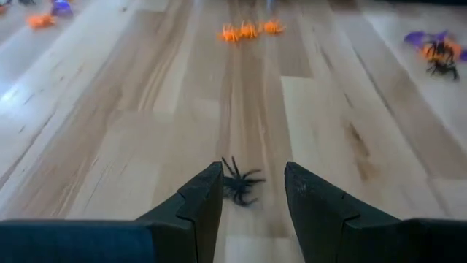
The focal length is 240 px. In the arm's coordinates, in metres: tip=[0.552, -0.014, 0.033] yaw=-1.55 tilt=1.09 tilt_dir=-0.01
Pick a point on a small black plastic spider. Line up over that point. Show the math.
Small black plastic spider: at (239, 185)
Where the gripper would land: (249, 210)
Offset right in the picture ≈ -0.006 m
Offset up in the picture ≈ 0.015 m
Picture right, in the arm's axes = (cos(yaw), sin(yaw)) = (cos(-1.55), sin(-1.55)) = (0.021, -1.000)
Picture up, in the arm's axes = (-sin(yaw), cos(yaw)) = (1.000, 0.021)
Move = offset right · picture right + offset up · picture up = -0.006 · (0.021, -1.000) + 0.015 · (1.000, 0.021) = (0.015, 0.006) m
New position = tip + move = (0.552, -0.014) + (0.015, 0.006) = (0.567, -0.008) m
Length of the move = √(0.015² + 0.006²) = 0.016 m
Lined up already (within 0.02 m)? 0.016 < 0.02, so yes
